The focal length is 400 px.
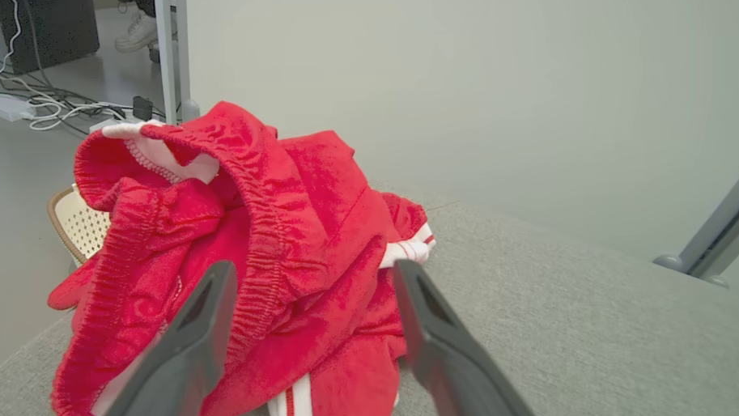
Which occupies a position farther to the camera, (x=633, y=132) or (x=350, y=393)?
(x=633, y=132)

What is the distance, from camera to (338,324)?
0.574 feet

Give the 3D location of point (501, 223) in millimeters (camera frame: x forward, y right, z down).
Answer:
(407, 128, 16)

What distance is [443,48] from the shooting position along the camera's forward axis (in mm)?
669

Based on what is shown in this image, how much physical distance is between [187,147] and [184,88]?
31.13 inches

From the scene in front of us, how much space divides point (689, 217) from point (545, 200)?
20.6 cm

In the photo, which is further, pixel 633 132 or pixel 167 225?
pixel 633 132

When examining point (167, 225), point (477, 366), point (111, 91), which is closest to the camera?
point (477, 366)

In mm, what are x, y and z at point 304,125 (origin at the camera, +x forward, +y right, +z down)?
(805, -130, -164)

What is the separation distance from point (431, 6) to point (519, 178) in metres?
0.313

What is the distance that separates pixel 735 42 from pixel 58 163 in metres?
1.420

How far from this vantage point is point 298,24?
2.376 ft

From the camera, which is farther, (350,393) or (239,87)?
(239,87)

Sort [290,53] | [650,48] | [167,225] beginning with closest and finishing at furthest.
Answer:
[167,225]
[650,48]
[290,53]

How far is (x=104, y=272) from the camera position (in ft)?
0.462

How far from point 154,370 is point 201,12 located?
2.825 feet

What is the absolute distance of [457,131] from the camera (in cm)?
71.9

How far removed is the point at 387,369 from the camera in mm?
179

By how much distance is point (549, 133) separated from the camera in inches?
26.49

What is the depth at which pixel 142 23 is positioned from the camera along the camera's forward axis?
69.47 inches

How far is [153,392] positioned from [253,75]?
0.812 metres

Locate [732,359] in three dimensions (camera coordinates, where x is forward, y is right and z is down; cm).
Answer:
(28.3, 25.0, 10.4)

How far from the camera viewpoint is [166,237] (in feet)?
0.523
